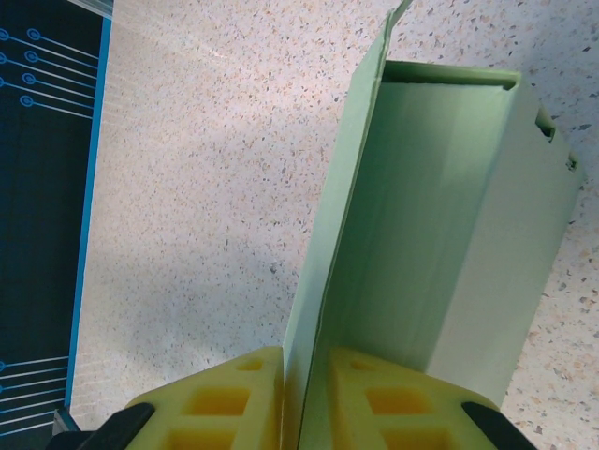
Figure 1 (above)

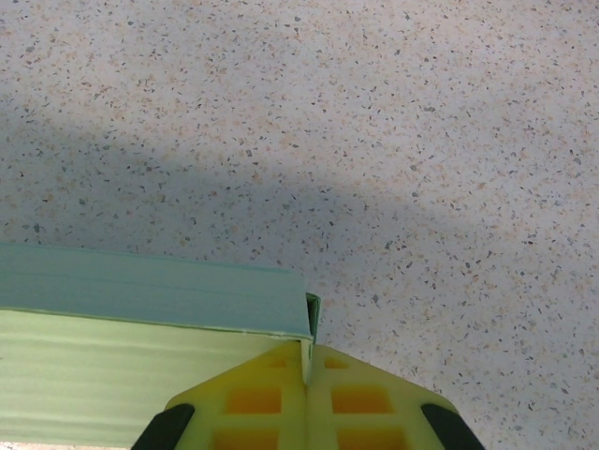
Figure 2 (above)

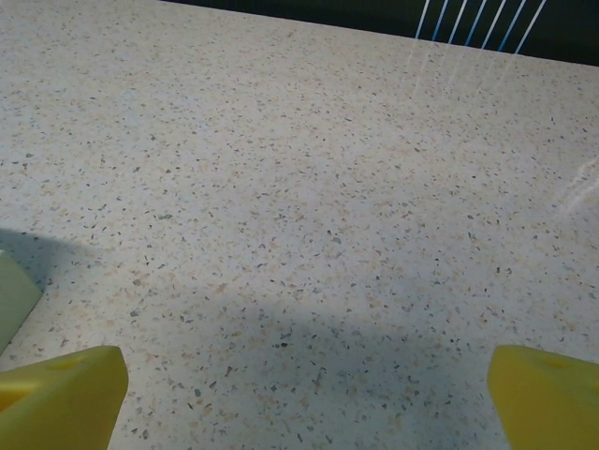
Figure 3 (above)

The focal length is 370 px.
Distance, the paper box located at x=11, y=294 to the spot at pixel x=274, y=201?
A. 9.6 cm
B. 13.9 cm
B
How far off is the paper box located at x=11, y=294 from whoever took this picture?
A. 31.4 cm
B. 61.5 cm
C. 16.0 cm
C
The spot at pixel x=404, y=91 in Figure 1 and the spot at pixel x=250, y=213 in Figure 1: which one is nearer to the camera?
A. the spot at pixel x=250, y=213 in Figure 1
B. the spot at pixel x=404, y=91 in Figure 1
B
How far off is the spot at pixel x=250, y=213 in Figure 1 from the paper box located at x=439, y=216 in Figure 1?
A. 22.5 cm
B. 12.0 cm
A
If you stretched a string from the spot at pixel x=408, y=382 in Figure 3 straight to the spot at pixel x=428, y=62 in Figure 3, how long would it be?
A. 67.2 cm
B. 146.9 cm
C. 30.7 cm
C
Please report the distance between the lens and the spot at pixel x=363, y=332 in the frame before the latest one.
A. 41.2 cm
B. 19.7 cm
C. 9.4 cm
B
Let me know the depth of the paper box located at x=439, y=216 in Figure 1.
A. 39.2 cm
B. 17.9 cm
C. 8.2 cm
C
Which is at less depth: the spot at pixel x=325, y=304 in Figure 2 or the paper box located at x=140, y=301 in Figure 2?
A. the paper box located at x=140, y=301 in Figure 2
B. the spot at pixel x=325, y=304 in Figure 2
A
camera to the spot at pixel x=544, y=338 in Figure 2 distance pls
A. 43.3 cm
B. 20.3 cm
B
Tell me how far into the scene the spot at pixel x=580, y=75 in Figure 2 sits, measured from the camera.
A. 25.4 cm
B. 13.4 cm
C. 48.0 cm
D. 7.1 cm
A
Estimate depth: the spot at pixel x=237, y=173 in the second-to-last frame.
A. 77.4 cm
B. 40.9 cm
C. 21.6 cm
C
